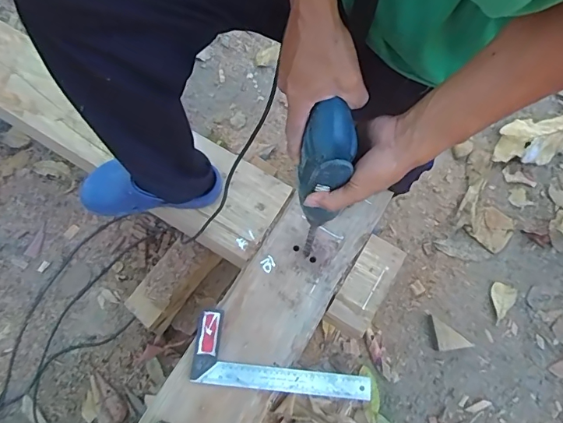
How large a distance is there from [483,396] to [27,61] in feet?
4.279

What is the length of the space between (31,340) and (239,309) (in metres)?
0.646

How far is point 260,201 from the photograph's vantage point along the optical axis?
2.802 ft

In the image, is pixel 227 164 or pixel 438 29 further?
pixel 227 164

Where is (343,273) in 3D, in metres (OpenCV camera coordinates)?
(0.113, 0.113, 0.813)

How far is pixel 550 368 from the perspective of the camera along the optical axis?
1.106m

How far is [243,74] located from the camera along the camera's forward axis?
1.375 metres

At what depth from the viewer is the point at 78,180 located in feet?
4.077

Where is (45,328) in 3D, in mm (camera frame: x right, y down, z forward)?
(-589, 291, 1096)

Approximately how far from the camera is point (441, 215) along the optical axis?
1227mm

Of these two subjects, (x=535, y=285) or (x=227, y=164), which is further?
(x=535, y=285)

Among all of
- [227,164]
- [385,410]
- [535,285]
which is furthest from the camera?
[535,285]

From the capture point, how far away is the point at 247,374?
28.99 inches

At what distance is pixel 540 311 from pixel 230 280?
0.809m

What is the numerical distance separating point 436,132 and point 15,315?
1.128 metres

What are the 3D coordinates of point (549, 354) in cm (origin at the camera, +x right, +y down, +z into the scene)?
(67.3, 36.0, 111.7)

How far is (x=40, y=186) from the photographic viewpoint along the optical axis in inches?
48.28

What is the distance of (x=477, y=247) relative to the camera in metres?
1.204

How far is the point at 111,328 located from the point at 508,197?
113.0 centimetres

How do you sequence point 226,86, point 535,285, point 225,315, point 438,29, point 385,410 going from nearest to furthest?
point 438,29 < point 225,315 < point 385,410 < point 535,285 < point 226,86

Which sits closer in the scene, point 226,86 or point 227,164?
point 227,164

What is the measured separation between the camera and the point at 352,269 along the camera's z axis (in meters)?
0.819

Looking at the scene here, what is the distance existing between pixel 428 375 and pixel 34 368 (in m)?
0.963
